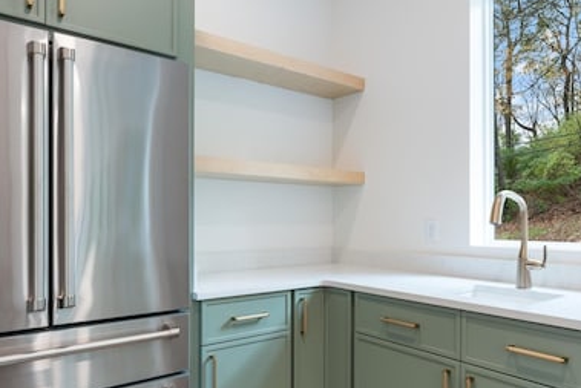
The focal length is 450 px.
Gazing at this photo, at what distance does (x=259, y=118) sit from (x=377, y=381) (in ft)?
5.27

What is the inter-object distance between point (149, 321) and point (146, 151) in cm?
58

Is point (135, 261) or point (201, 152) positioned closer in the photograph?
point (135, 261)

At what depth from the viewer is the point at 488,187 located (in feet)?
7.73

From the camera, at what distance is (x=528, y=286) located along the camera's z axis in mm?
1881

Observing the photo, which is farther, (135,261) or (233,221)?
(233,221)

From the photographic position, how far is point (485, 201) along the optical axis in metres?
2.34

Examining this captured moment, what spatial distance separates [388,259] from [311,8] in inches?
67.8

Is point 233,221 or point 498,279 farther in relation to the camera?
point 233,221

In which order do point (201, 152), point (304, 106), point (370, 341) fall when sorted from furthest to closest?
1. point (304, 106)
2. point (201, 152)
3. point (370, 341)

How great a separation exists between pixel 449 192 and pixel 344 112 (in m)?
0.97

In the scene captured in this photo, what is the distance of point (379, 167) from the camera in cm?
277

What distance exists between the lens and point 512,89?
7.70 ft

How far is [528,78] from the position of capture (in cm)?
230

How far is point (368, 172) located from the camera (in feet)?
9.31

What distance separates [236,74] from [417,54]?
1015 mm

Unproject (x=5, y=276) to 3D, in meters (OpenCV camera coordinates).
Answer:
(-0.81, 0.24, 1.29)

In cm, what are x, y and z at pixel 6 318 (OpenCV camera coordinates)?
(-81, 36, 128)

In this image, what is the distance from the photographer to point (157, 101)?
1592 millimetres

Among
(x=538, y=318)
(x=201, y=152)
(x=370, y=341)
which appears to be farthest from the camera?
(x=201, y=152)

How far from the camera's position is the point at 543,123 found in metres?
2.22

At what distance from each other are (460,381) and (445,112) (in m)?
1.41

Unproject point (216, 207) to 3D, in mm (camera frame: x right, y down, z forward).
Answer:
(-408, 84, 2540)
